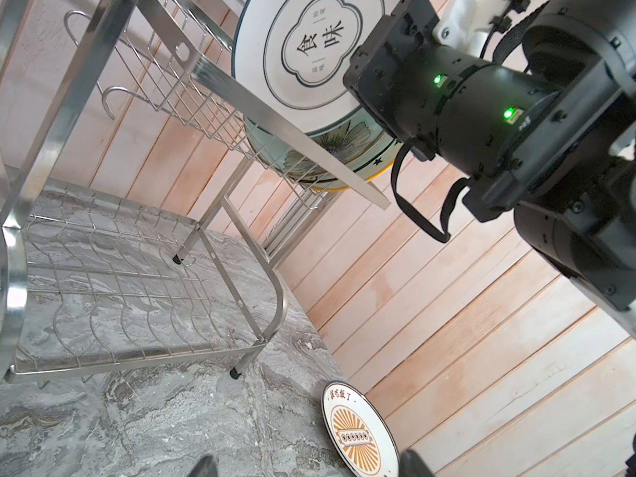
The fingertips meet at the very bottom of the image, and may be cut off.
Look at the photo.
sideways + vertical offset from gripper axis to the quatrefoil plate at (x=315, y=29)
0.6 cm to the right and 12.8 cm up
Would moving the gripper 16 cm in its pointing direction leave it still before the quatrefoil plate at (x=315, y=29)? Reply YES or NO.
YES
